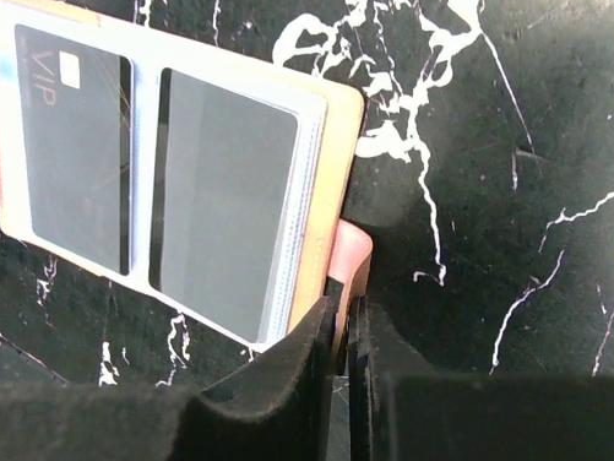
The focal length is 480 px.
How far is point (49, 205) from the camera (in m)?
0.20
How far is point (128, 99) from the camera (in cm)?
16.6
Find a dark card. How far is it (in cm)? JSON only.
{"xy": [74, 85], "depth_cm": 17.2}
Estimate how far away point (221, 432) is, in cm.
3.9
